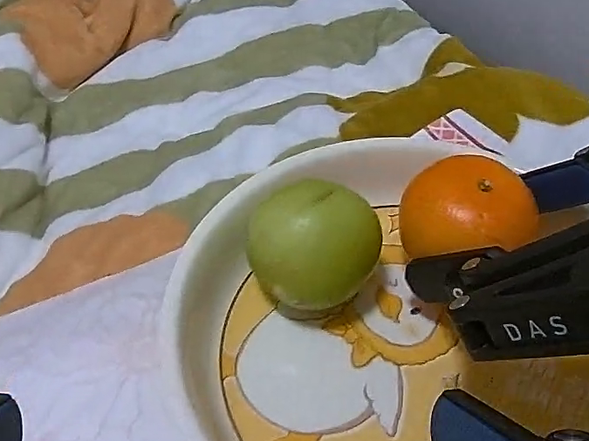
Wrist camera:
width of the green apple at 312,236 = 2.0 in.
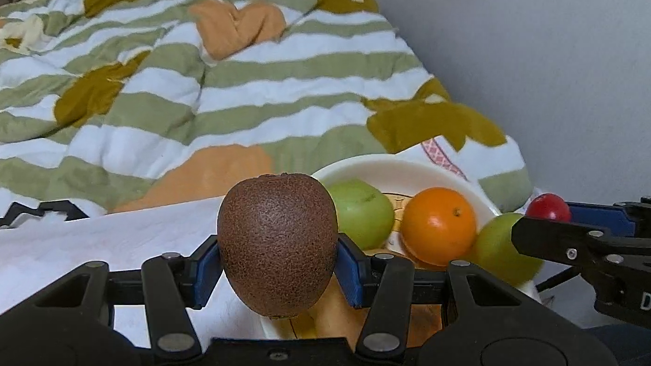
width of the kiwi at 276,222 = 1.8 in.
